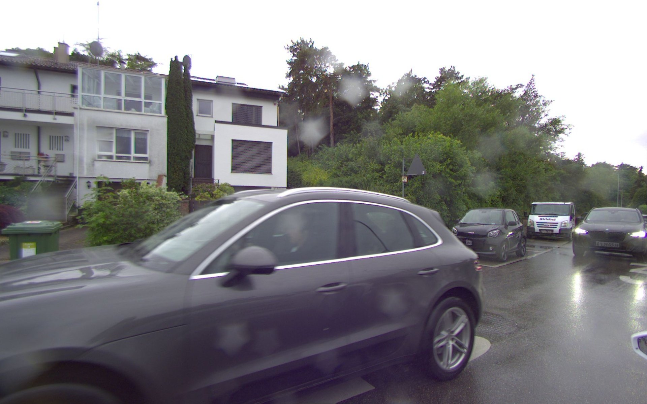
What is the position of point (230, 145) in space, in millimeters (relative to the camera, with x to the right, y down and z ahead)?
(-5289, -3137, 18466)

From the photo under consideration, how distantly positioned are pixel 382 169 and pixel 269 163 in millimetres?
6530

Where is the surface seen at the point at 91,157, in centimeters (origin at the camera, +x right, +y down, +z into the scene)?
(-1139, -222, 1610)

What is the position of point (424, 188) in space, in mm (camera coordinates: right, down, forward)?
(4044, -617, 13657)

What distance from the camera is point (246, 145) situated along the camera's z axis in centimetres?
1877

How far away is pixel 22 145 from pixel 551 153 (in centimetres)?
3801

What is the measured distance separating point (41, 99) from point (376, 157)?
1835cm

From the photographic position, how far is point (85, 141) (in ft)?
52.5

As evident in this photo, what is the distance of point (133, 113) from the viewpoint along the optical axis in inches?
657

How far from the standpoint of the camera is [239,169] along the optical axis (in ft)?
61.2

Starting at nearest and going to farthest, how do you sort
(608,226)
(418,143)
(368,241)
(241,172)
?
(368,241) → (608,226) → (418,143) → (241,172)

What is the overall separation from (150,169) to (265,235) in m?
15.9

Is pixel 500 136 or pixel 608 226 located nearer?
pixel 608 226

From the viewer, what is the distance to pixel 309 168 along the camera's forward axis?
2294 centimetres

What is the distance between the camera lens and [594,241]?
1094 centimetres

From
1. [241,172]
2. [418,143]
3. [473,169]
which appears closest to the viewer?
[418,143]

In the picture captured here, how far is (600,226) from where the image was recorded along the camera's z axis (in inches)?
428

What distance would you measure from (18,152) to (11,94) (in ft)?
12.0

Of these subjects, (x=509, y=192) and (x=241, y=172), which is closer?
(x=241, y=172)

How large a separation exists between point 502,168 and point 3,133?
28688 millimetres

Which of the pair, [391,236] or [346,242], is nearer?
[391,236]

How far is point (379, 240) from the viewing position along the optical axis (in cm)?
281

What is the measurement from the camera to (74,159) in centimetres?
1584
